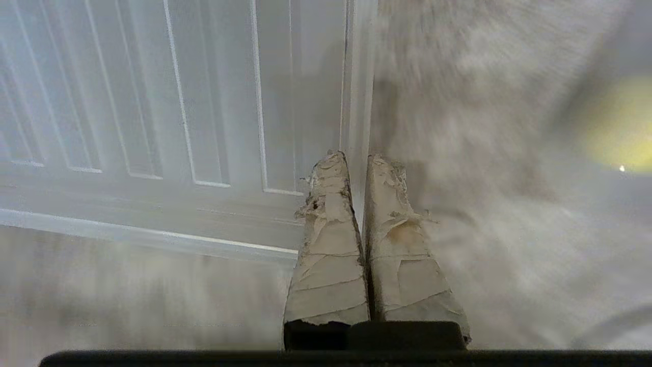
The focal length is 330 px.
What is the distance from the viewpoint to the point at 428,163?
0.269 meters

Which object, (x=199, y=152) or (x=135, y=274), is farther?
(x=135, y=274)

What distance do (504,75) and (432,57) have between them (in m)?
0.054

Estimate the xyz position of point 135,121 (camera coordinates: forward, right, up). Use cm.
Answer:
(25.2, -14.8, 4.9)

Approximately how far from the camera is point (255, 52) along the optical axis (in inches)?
8.54

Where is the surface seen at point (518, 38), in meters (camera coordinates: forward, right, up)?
(0.215, 0.127, 0.097)

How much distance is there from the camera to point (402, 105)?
243 millimetres

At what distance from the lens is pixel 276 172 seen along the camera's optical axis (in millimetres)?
263

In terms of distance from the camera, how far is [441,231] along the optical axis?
309mm

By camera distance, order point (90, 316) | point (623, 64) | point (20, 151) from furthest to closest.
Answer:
1. point (90, 316)
2. point (20, 151)
3. point (623, 64)

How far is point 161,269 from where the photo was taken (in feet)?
1.142

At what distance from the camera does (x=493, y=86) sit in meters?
0.233

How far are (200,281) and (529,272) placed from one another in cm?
35.0

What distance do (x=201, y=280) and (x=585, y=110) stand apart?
0.383 metres

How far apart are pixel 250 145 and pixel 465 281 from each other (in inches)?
10.36

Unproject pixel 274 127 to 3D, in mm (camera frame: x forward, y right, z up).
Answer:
(243, -39, 43)

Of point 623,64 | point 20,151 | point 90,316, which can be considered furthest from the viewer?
point 90,316

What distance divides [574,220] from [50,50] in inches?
17.54

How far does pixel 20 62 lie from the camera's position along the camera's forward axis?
23.4 centimetres

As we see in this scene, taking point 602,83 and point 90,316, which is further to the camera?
point 90,316

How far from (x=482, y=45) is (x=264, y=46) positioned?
0.146m

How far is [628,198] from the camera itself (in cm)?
28.3

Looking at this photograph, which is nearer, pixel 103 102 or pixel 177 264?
pixel 103 102
